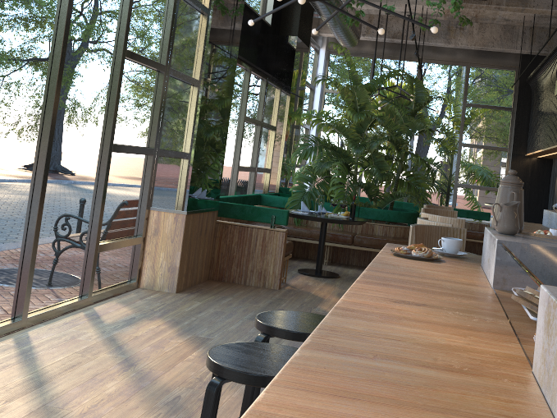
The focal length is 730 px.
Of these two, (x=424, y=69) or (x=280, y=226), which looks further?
(x=424, y=69)

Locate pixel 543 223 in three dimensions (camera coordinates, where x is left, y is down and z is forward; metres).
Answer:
(-2.54, 0.14, 6.95)

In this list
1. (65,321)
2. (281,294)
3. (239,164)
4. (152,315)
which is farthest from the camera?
(239,164)

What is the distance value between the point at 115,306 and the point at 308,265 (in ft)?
13.7

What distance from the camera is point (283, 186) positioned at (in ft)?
37.0

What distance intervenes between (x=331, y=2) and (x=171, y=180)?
396 cm

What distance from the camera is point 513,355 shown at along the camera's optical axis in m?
1.40

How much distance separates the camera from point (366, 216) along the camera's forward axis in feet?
34.8

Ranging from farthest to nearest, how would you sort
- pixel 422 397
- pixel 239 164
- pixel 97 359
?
pixel 239 164 → pixel 97 359 → pixel 422 397

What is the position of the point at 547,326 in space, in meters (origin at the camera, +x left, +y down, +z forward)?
(-0.43, 0.19, 1.18)

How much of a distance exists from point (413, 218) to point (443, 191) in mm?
4090

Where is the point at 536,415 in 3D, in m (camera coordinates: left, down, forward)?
(-0.36, 0.29, 1.06)

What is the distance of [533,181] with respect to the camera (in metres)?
14.0

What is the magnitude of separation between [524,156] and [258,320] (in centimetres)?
1205

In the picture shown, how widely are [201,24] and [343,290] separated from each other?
340 cm

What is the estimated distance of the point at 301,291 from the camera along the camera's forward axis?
8.01 meters

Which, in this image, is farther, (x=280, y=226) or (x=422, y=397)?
(x=280, y=226)

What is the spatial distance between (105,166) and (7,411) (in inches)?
107

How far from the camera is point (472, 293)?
6.96ft

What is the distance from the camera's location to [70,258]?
5935mm

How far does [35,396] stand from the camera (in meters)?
4.03

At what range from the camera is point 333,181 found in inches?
411

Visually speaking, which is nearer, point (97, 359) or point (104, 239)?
point (97, 359)
